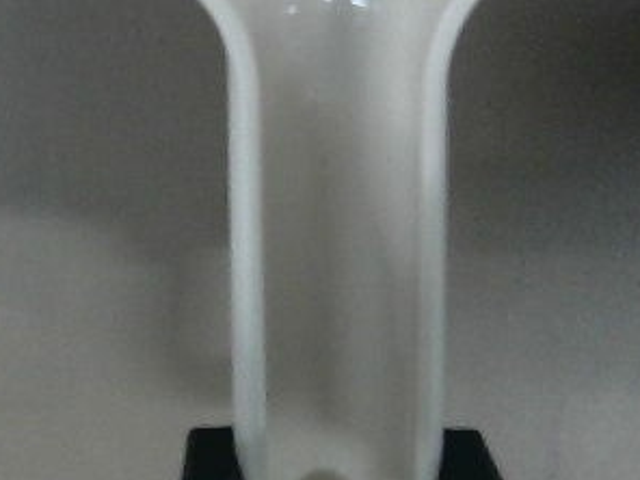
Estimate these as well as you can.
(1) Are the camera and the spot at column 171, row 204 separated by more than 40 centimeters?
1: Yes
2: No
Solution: 2
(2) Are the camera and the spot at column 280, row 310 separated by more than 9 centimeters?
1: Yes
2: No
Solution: 1
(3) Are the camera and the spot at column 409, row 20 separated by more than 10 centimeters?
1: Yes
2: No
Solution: 1
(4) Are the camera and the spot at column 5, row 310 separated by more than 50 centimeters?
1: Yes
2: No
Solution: 2
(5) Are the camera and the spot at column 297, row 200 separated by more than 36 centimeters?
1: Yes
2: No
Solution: 2
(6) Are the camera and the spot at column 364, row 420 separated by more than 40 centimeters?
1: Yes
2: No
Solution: 2
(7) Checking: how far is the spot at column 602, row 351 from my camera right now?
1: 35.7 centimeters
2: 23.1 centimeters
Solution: 2
